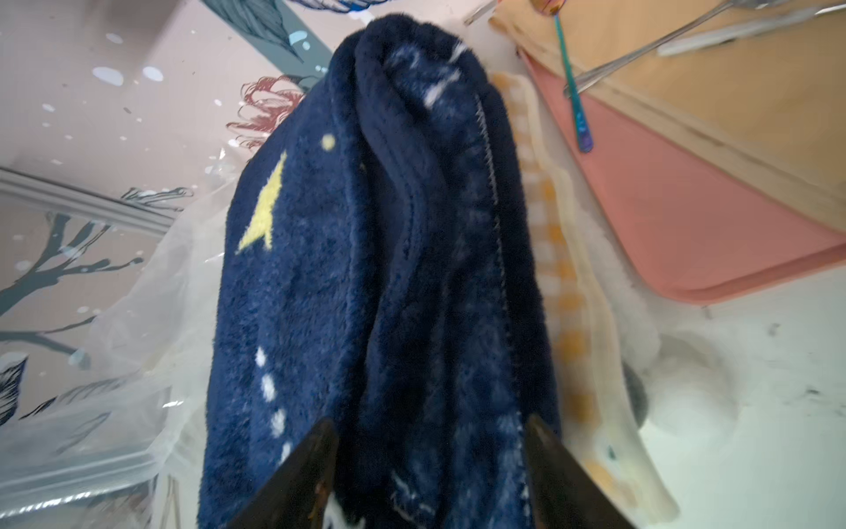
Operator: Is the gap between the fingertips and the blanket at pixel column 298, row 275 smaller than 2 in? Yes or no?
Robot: No.
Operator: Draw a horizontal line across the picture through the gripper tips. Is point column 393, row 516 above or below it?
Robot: Below.
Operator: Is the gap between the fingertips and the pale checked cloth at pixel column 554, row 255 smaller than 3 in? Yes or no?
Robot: No.
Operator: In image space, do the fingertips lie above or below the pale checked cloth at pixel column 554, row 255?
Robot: Below.
